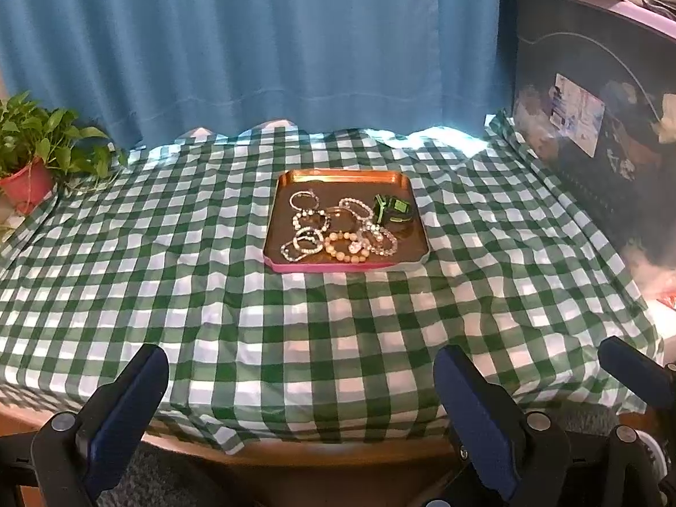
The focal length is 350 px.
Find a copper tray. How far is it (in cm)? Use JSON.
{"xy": [331, 184], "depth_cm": 67.7}
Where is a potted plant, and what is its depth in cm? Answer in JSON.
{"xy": [21, 148], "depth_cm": 59.7}
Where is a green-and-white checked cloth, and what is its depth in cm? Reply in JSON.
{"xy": [155, 256], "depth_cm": 56.7}
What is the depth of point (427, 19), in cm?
58.3
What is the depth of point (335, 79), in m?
0.702
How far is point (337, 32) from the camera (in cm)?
62.7
